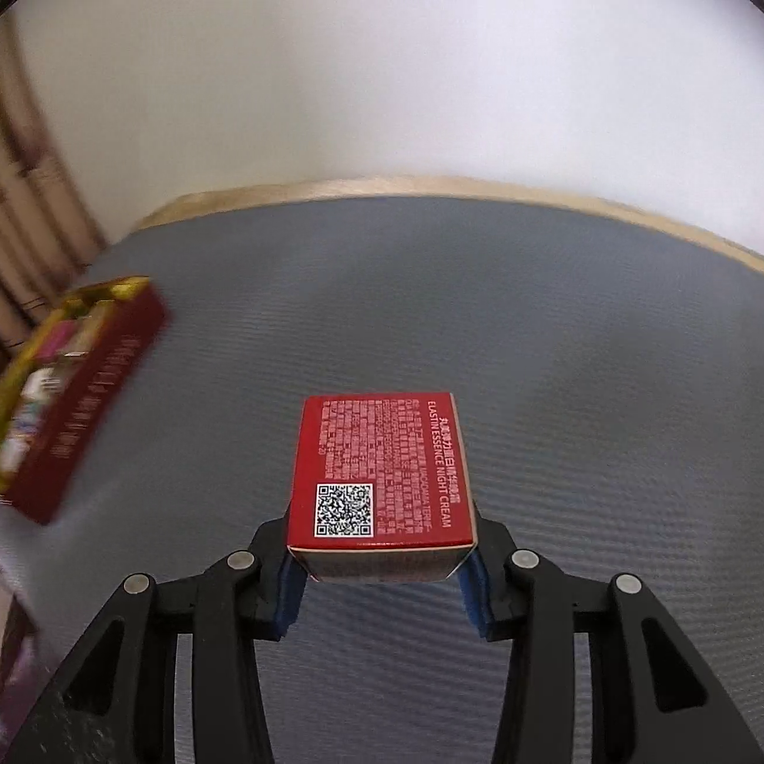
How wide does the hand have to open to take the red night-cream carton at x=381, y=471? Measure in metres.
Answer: About 0.045 metres across.
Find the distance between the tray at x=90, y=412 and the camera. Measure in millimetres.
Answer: 226 millimetres or so.
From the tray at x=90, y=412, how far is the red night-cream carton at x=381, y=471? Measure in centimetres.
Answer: roughly 27.3 centimetres
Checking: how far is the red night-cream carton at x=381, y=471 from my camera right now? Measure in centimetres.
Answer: Estimated at 9.2 centimetres.
